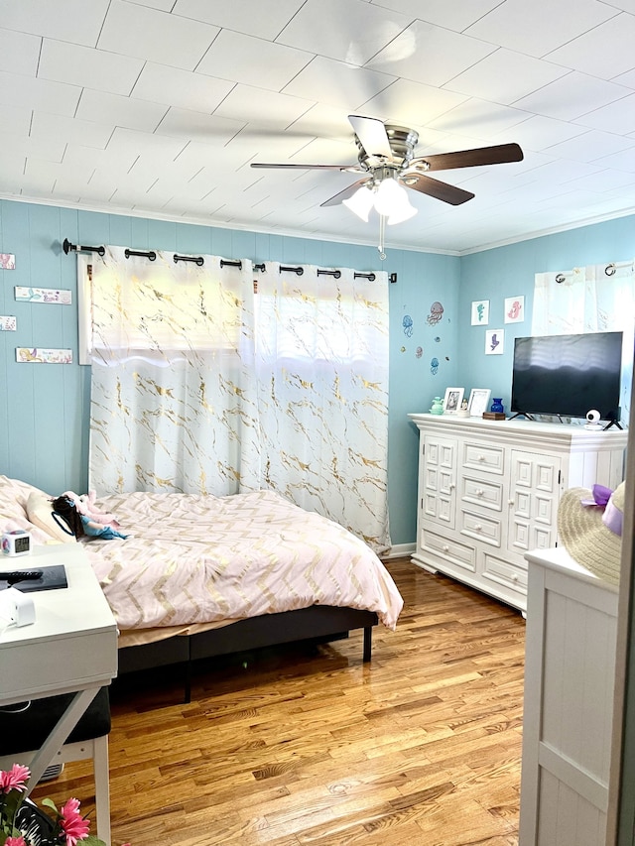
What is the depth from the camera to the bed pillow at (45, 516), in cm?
289.5
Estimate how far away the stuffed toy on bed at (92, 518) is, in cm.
307.0
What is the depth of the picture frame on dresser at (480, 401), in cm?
479.3
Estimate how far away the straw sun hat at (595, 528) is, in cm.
141.6
